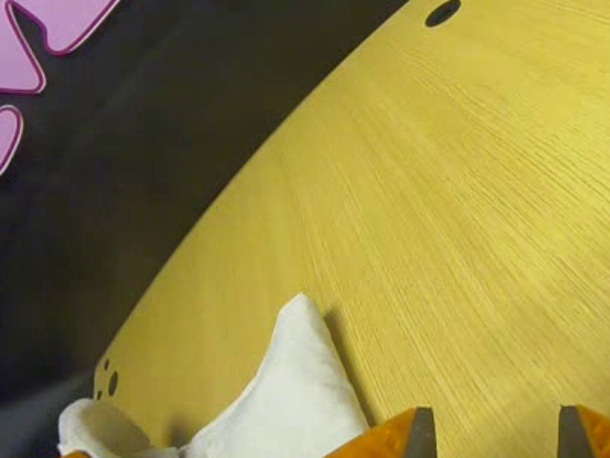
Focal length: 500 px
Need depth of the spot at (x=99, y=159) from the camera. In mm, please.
About 685 mm

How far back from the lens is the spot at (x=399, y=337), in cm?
About 32.4 cm

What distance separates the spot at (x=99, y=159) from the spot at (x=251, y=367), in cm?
About 42.6 cm

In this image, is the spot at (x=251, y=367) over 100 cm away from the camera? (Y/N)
N

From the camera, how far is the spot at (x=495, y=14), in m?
About 0.456 m

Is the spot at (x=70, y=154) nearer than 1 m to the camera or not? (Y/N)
Y

